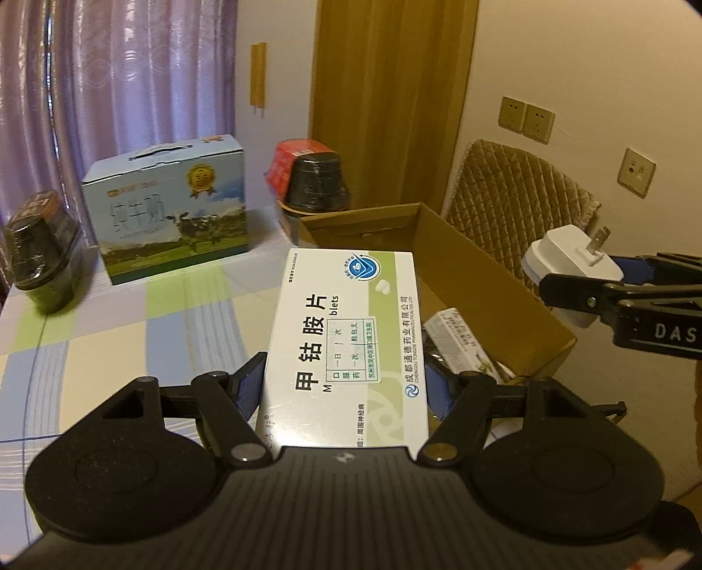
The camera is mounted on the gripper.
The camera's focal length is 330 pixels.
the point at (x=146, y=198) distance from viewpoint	44 cm
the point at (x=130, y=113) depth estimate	104 cm
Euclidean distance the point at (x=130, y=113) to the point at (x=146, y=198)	102 cm
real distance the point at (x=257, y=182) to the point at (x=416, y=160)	59 cm
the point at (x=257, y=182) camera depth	116 cm
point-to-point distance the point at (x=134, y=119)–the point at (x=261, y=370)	146 cm
